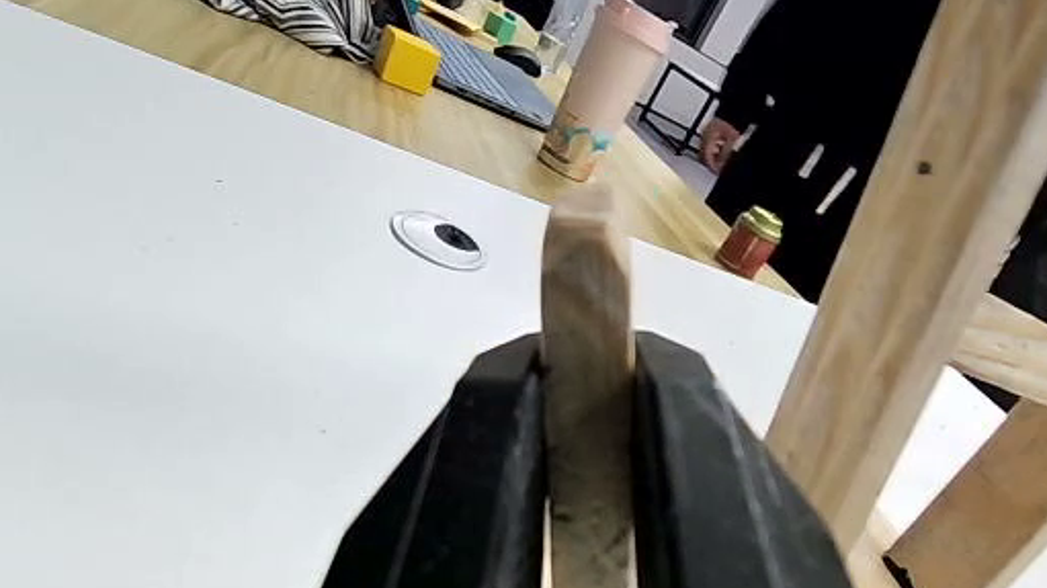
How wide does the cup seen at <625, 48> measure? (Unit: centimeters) around 7 cm
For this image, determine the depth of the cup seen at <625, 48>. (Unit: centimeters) around 64 cm
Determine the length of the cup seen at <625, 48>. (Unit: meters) around 0.19 m
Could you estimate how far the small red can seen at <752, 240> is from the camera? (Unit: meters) around 0.66 m
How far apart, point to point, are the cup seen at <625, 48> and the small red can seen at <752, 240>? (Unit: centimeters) around 24 cm
